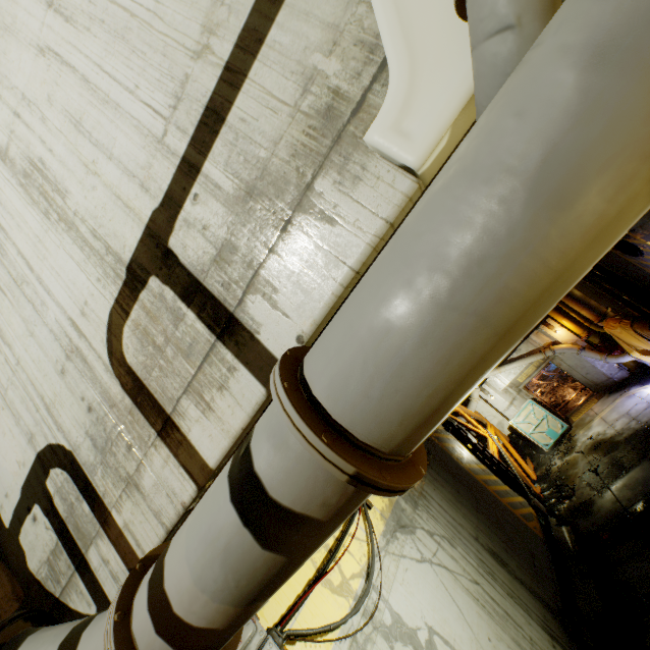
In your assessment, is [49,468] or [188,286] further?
[49,468]

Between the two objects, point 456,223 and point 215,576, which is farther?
point 215,576

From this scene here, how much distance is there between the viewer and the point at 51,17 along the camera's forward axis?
2.49 meters

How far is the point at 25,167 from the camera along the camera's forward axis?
2727 mm

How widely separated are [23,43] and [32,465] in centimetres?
355

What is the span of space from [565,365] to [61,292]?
19726 millimetres

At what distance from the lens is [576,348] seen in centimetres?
1529

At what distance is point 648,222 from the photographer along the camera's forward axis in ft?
25.6

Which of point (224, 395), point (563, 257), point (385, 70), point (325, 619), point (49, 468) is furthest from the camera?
point (325, 619)

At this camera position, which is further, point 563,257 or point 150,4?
point 150,4

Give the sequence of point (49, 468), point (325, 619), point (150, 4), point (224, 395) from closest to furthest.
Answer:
point (224, 395) → point (150, 4) → point (49, 468) → point (325, 619)

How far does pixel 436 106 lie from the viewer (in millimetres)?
1274

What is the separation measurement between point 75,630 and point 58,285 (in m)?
2.29

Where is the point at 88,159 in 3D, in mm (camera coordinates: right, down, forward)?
(-1723, -1203, 2368)

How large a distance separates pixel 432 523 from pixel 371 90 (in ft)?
27.1

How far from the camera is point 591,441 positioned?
13397mm

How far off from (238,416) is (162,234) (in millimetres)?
1242

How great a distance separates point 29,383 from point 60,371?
20.3 inches

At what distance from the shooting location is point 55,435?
269 centimetres

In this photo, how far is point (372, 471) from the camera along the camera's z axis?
3.03 feet

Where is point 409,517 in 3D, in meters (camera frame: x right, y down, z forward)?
(1.79, 4.10, 6.97)

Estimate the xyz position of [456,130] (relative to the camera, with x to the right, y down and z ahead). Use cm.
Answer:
(54, -79, 133)

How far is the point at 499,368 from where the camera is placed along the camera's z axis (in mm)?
16834
